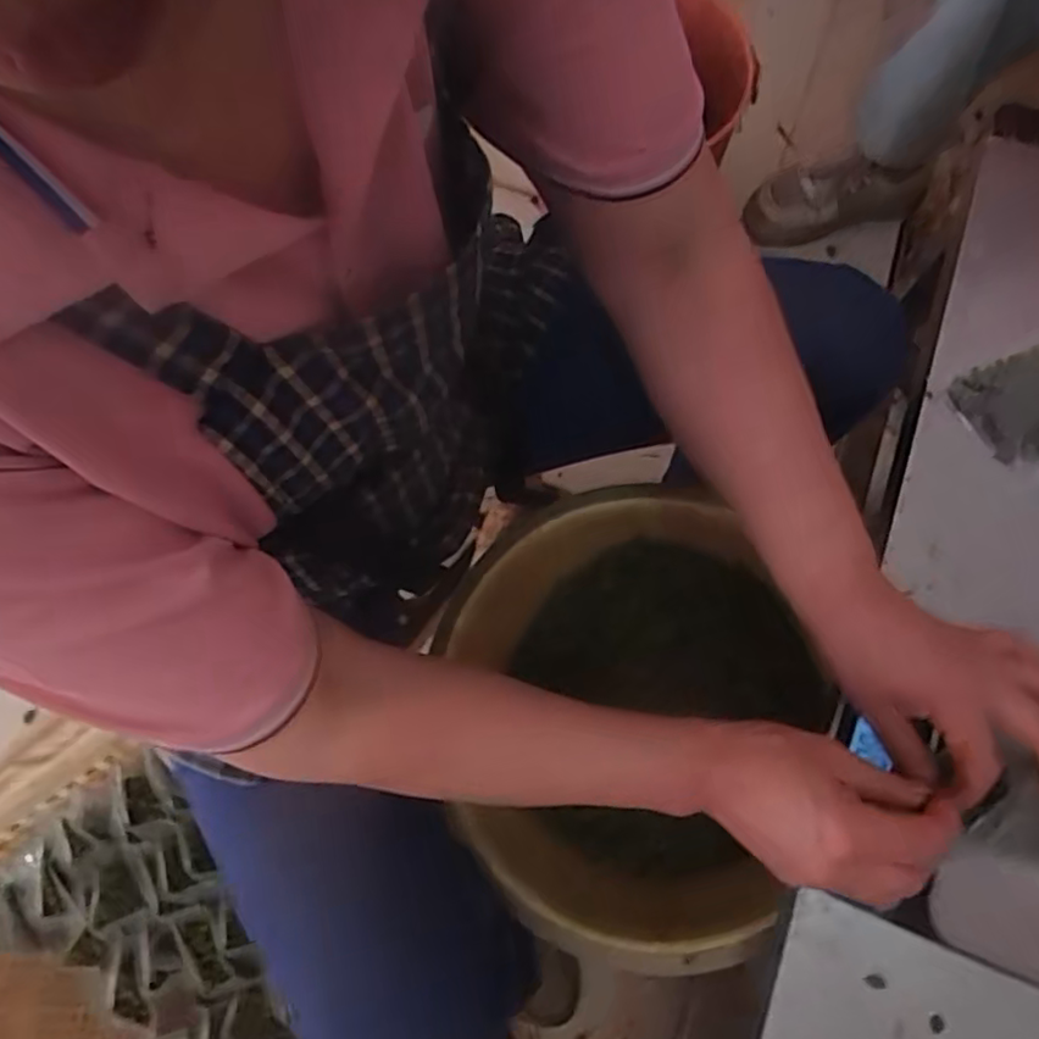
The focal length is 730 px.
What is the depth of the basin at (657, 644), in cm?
62.7
